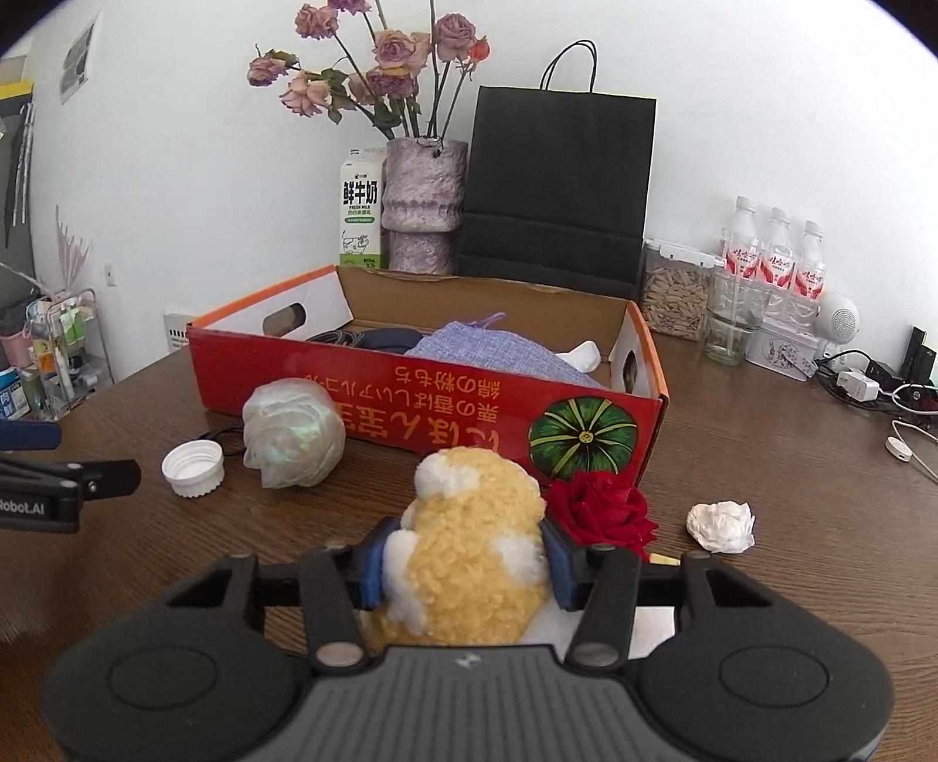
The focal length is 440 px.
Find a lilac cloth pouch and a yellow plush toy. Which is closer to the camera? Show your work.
Lilac cloth pouch: at (457, 342), depth ≈ 29.9 cm
Yellow plush toy: at (464, 559), depth ≈ 10.6 cm
Compare the depths: 10.6 < 29.9
Closer: yellow plush toy
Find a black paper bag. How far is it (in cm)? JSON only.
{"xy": [558, 165], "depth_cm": 50.5}
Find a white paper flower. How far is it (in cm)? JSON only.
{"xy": [721, 527], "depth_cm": 20.6}
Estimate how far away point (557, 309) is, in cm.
42.2
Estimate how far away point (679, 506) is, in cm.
24.7
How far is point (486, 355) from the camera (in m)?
0.296
